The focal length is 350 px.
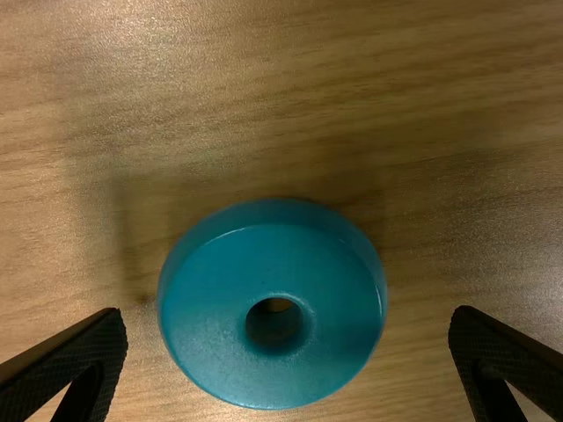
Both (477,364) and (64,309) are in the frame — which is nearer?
(477,364)

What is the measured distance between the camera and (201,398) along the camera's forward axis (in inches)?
4.47

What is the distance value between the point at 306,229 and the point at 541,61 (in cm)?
7.5

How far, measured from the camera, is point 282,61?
0.274 ft

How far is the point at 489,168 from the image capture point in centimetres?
9.5

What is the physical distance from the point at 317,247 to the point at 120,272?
0.191 ft

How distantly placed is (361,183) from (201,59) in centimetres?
5.2

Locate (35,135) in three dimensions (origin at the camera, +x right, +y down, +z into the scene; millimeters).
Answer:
(-62, -18, 85)

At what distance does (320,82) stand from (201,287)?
2.28 inches

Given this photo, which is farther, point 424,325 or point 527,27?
point 424,325

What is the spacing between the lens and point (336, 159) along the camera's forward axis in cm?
9.2

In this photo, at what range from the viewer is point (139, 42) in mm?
80

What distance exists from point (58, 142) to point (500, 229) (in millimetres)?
124

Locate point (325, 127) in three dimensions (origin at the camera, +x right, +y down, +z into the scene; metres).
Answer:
(0.011, -0.021, 0.089)

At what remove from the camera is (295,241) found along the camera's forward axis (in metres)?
0.079

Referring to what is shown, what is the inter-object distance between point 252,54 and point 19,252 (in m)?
0.083

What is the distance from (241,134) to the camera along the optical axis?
0.290ft

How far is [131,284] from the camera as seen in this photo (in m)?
0.099

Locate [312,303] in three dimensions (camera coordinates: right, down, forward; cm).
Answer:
(0.7, 2.3, 8.3)

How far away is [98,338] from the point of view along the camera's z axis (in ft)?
0.234
